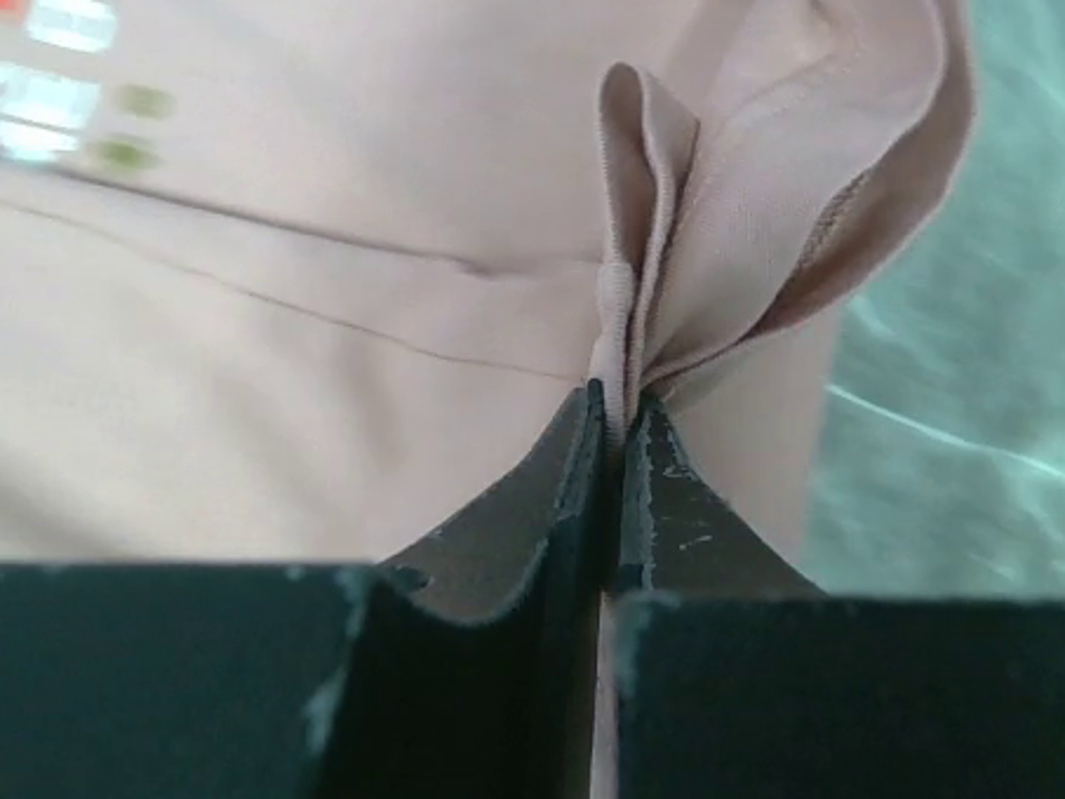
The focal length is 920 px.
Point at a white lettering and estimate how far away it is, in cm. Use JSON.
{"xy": [64, 19], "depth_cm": 21.9}
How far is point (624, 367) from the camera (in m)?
0.143
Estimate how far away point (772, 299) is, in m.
0.145
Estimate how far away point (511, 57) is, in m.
0.225
